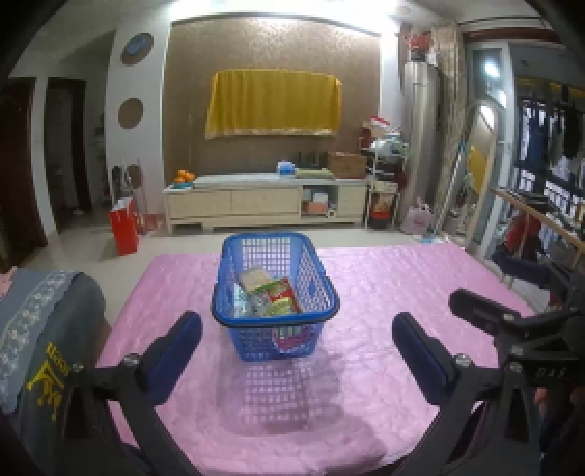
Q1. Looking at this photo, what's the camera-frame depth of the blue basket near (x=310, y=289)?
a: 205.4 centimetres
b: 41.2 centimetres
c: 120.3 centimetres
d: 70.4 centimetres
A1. b

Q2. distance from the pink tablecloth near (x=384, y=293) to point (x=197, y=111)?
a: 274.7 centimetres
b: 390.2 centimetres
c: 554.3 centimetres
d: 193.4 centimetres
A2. d

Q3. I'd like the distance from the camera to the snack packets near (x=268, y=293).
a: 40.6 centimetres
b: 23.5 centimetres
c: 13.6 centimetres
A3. a

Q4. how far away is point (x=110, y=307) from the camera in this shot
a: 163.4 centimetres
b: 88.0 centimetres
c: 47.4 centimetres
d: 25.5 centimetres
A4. b

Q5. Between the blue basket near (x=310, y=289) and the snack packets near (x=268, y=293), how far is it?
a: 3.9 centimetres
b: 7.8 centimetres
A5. b

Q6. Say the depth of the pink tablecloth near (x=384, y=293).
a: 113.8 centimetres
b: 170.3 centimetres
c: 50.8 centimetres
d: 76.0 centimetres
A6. c

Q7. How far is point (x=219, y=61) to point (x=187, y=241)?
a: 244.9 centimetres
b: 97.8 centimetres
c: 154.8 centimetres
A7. c

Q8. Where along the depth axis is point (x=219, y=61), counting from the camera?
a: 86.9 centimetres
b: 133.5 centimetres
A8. b

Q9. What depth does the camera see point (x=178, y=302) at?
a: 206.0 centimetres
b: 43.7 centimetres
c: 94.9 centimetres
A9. b

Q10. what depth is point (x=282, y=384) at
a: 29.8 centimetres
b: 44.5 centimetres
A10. a

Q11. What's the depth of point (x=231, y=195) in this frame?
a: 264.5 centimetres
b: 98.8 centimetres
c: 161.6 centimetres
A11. c

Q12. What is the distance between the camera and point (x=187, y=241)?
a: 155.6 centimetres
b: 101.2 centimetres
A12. a

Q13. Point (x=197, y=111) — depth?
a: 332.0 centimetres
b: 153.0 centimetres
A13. b

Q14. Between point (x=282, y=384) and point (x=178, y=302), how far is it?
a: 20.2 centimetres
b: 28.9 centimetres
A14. b

